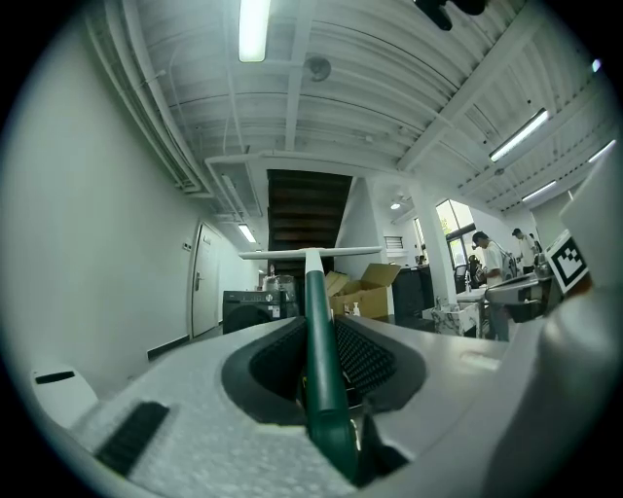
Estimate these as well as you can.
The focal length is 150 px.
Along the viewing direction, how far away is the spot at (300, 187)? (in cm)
213.7 cm.

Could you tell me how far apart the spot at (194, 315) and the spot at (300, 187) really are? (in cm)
269.6 cm.

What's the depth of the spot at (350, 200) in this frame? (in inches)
95.7 in.

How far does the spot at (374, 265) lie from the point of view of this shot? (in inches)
69.2 in.

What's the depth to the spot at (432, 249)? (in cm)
173.0 cm.

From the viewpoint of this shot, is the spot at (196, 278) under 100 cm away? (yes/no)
No.

